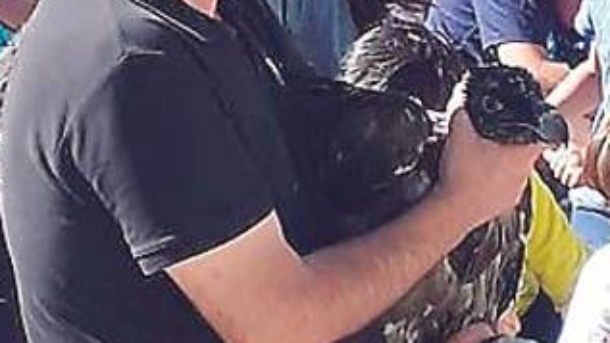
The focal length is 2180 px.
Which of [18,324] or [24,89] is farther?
[18,324]

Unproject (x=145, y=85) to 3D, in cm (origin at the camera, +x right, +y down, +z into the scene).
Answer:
(-18, -9, 242)

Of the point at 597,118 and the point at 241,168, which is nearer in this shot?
the point at 241,168

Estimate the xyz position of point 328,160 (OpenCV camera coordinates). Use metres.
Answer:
(0.03, -0.01, 2.72)

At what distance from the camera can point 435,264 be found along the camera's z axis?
263 centimetres

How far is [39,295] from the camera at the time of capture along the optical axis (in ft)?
8.51

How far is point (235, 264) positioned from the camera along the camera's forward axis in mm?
2458

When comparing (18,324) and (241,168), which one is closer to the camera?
(241,168)

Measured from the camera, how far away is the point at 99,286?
2528 mm

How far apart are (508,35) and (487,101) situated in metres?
2.30

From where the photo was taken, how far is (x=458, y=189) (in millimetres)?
2565

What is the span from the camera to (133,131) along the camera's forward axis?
241 centimetres

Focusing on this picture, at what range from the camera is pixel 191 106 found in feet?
7.96

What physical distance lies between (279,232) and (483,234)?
0.42 m

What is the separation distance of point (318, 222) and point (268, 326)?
0.21 metres

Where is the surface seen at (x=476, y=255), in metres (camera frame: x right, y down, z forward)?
(0.22, 0.11, 2.85)

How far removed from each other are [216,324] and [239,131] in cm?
22

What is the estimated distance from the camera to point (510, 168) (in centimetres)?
257

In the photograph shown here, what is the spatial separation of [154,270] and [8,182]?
0.26 metres

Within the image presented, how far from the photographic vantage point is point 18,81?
8.41ft

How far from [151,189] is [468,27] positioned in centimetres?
261
